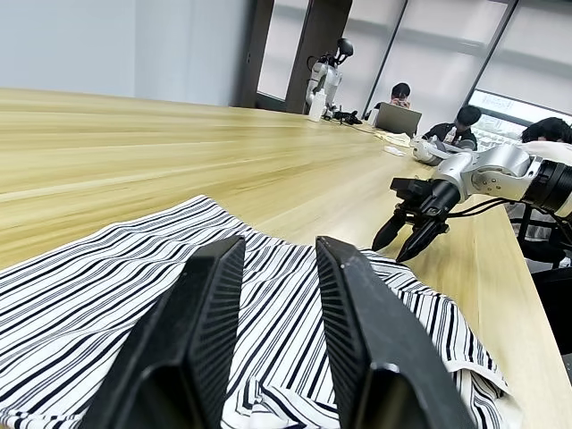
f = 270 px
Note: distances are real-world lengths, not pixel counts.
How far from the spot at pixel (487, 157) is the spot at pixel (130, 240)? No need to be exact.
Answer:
about 47 cm
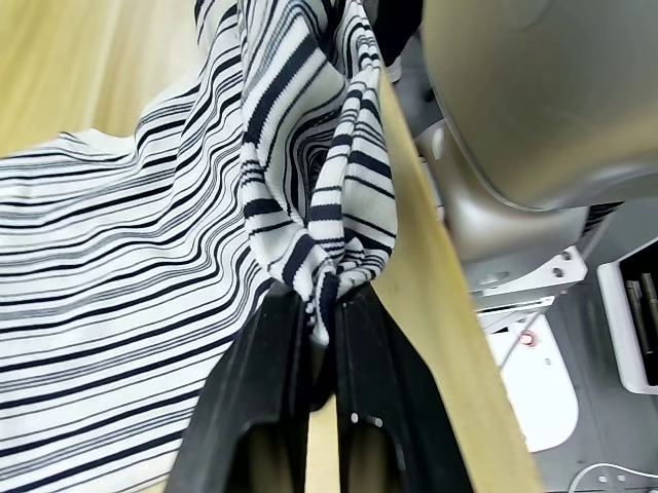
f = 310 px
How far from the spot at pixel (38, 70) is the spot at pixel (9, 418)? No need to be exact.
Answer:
about 31 cm
